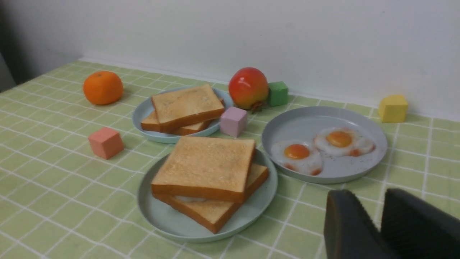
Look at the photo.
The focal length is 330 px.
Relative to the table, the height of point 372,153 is 0 millimetres.
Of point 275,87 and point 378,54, point 275,87 is lower.
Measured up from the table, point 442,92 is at 44 millimetres.
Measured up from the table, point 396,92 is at 32 millimetres.
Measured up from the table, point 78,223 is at 0 millimetres.
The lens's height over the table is 321 millimetres.
